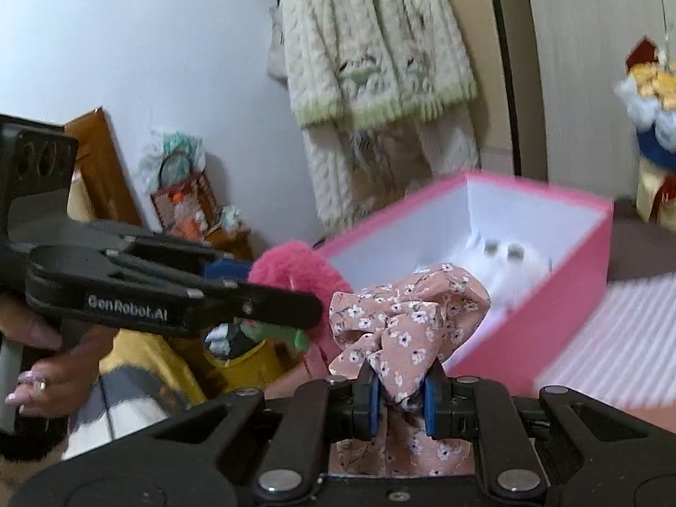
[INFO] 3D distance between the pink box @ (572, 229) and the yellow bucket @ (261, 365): 105.3 cm
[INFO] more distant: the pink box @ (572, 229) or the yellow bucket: The yellow bucket
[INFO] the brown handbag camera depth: 124.9 cm
